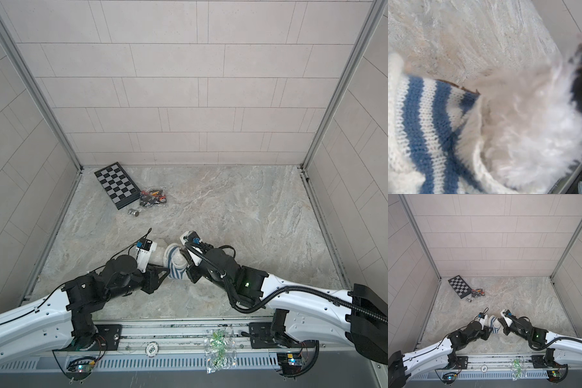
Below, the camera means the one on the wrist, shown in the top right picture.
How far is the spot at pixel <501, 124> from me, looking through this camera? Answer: 0.081 m from the camera.
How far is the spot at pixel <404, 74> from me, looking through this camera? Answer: 0.097 m from the camera.
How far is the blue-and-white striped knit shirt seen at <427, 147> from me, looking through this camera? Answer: 0.087 m from the camera.
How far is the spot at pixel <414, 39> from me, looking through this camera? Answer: 0.300 m from the camera.
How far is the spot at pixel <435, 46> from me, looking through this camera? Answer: 0.325 m from the camera.
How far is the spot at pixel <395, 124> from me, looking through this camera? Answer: 0.078 m from the camera.
